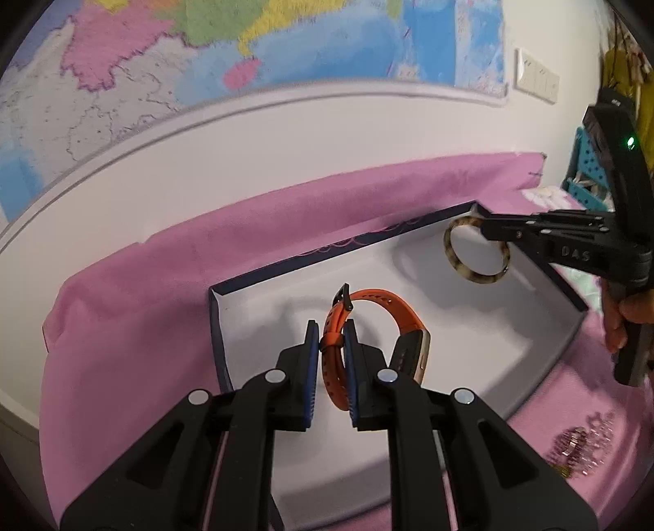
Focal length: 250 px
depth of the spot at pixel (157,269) Along the camera's viewing axis, the spot at pixel (157,269) is 23.0 cm out.
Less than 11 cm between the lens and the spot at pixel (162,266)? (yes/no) No
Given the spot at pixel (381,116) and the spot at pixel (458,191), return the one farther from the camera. Comparing the spot at pixel (458,191) and the spot at pixel (381,116), the more distant object is the spot at pixel (458,191).
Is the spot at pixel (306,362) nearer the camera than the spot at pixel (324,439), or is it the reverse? Weighing the spot at pixel (306,362) against the spot at pixel (324,439) for camera distance, the nearer is the spot at pixel (306,362).
